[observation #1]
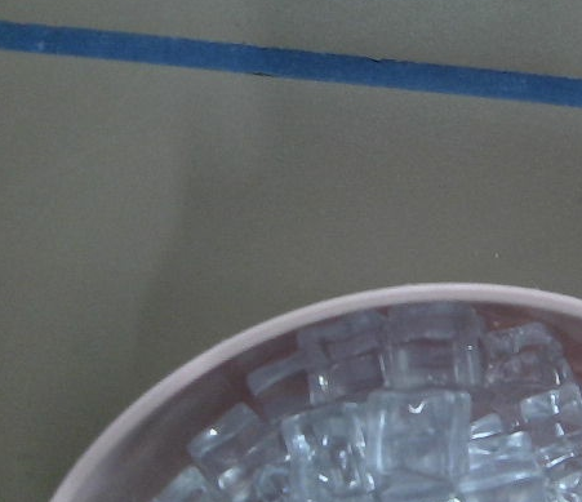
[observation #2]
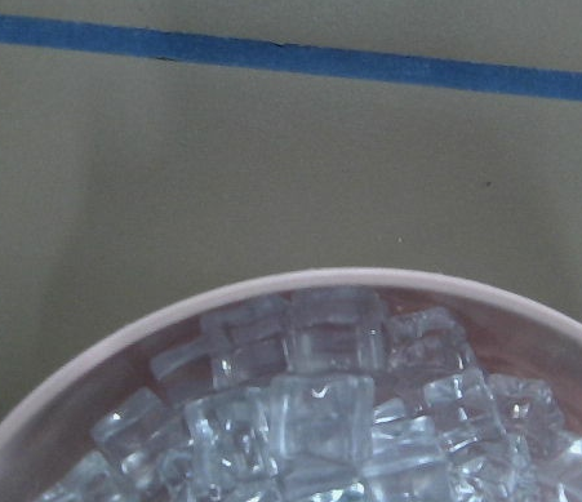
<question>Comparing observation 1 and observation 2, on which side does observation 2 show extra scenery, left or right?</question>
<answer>right</answer>
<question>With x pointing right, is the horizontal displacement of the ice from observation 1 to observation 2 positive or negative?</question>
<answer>negative</answer>
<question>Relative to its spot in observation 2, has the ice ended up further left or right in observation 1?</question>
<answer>right</answer>
